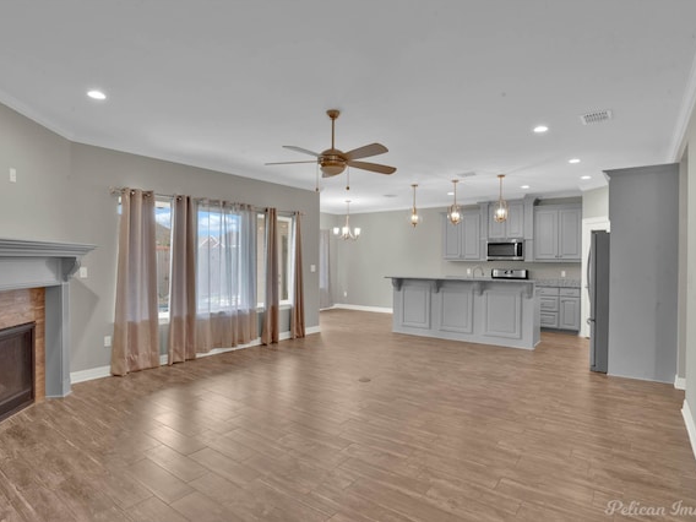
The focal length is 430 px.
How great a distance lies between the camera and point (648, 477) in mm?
2795

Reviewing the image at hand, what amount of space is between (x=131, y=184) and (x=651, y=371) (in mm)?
6480

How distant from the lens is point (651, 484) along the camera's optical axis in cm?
271

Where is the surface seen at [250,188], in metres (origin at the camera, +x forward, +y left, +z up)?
(6.63, 1.51, 1.13)

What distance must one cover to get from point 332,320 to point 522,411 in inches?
233

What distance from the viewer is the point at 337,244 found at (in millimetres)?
12009

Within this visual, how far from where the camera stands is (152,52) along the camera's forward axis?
9.77 ft

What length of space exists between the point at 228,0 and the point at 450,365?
4635mm

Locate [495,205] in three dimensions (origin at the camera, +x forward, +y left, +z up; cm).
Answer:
(879, -305, 115)

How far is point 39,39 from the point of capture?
112 inches

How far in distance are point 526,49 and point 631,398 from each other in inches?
138

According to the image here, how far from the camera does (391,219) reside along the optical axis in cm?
1109

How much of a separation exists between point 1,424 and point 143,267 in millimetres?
2150

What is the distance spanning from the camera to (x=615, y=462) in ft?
9.77

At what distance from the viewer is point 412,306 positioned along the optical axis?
25.1 ft

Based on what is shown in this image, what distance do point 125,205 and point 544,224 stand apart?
729cm

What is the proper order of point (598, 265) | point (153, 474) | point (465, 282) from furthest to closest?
point (465, 282)
point (598, 265)
point (153, 474)

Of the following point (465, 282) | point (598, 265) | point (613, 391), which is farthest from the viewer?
point (465, 282)

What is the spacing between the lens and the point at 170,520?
2372 mm

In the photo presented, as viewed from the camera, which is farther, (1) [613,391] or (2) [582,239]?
(2) [582,239]

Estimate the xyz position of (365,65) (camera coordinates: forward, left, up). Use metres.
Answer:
(3.13, -0.13, 1.43)

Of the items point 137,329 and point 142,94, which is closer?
point 142,94

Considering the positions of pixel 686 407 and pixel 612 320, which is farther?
pixel 612 320
